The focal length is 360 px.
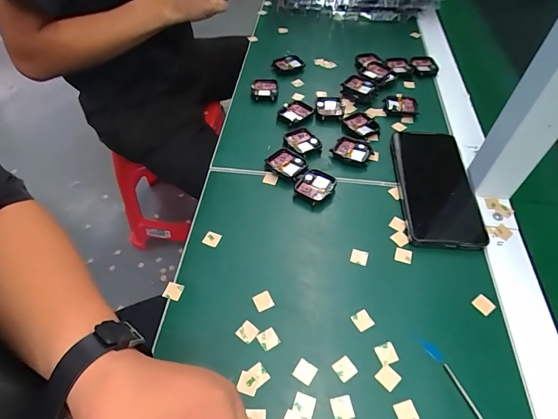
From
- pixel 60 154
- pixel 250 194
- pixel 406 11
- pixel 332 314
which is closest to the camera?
pixel 332 314

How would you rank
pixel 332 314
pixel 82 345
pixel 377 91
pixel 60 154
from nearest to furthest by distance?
pixel 82 345 < pixel 332 314 < pixel 377 91 < pixel 60 154

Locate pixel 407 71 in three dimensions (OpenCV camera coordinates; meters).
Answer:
(0.202, -0.218, 0.575)

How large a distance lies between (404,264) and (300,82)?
0.33 m

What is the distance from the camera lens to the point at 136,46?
65.8cm

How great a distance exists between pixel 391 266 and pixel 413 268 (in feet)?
0.07

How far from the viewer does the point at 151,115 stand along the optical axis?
74.1cm

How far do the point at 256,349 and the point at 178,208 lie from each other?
114.3cm

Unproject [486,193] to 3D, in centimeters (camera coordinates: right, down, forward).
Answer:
(23.3, -1.8, 40.9)

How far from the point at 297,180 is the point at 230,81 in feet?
2.16

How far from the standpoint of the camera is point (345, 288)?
343 mm

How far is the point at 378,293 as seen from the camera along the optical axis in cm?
33.9

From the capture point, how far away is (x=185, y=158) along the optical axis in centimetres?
77.9

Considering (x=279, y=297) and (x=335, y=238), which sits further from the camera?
(x=335, y=238)

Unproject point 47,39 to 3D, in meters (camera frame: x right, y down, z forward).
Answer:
(-0.355, -0.262, 0.560)

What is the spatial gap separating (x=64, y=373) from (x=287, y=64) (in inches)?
19.67

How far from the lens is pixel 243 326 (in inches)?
12.36

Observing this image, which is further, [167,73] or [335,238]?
[167,73]

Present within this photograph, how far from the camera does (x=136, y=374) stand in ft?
0.73

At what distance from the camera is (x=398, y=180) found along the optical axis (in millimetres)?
432

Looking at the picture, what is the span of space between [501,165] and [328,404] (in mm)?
291

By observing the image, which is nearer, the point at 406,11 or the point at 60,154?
the point at 406,11

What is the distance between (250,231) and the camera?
0.38m
